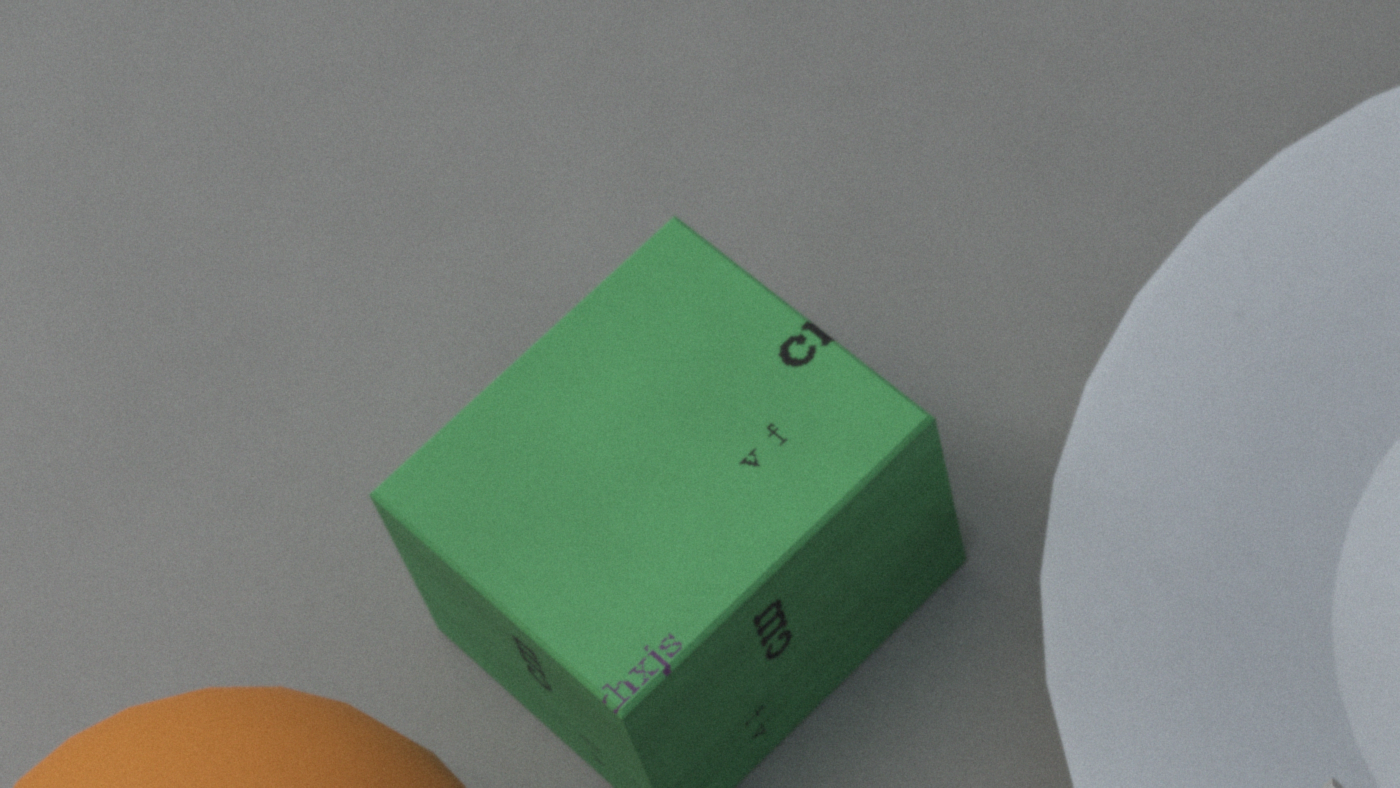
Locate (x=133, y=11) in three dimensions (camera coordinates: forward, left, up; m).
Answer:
(0.613, 0.100, 0.068)

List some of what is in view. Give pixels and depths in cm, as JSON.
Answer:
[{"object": "box", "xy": [677, 519], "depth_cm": 48.9}]

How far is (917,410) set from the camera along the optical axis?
0.492 m

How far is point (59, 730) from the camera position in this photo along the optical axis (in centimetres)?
54.1

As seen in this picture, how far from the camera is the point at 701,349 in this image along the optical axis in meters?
0.503

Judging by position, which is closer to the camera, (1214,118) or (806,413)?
(806,413)

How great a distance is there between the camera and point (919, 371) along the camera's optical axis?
548 mm

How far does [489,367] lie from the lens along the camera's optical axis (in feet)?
1.843

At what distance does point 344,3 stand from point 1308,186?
17.6cm

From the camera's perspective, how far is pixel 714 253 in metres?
0.511

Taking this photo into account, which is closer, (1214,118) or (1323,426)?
(1323,426)

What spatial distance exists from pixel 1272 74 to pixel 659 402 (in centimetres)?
13.0

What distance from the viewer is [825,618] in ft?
1.654

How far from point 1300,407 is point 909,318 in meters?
0.066

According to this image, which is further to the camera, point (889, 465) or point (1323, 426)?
point (1323, 426)

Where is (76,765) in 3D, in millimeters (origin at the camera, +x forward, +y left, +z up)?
(457, 82, -49)

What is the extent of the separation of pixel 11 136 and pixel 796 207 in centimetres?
14.1

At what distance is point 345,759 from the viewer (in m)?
0.455
